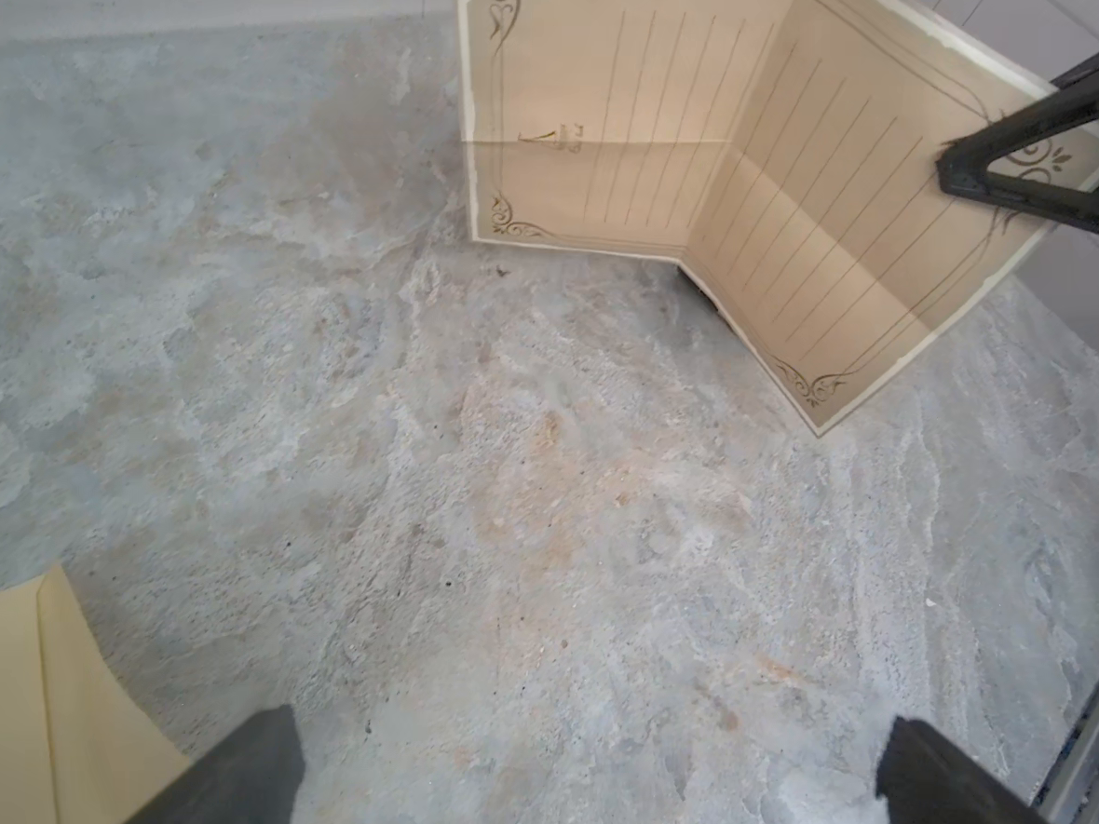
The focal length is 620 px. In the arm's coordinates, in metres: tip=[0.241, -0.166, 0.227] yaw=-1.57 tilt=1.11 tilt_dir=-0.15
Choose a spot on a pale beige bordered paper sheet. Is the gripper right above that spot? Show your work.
Pale beige bordered paper sheet: pixel (717, 103)
Spot straight below the gripper: (434, 823)
Gap right in the image ≈ 0.084 m
Gap up in the image ≈ 0.267 m
Image right, in the arm's axes = (cos(yaw), sin(yaw)) = (cos(-1.57), sin(-1.57)) = (0.001, -1.000)
Image up, in the arm's axes = (-sin(yaw), cos(yaw)) = (1.000, 0.001)
Move = gap right × image right + gap up × image up = 0.084 × (0.001, -1.000) + 0.267 × (1.000, 0.001) = (0.267, -0.084) m
Target = tip + move = (0.241, -0.166) + (0.267, -0.084) = (0.508, -0.250) m
Distance to move = √(0.267² + (-0.084)²) = 0.280 m
Lined up (within 0.02 m)? 0.280 ≥ 0.02, so no
